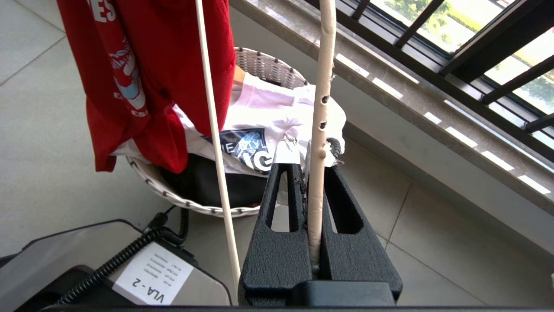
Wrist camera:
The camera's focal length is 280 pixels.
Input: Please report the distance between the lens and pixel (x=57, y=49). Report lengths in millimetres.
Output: About 858 mm.
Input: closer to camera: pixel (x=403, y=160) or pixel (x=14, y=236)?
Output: Pixel (x=14, y=236).
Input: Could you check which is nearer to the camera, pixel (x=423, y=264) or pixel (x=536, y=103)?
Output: Pixel (x=536, y=103).
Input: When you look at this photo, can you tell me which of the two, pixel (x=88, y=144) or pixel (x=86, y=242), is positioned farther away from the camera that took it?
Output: Pixel (x=88, y=144).
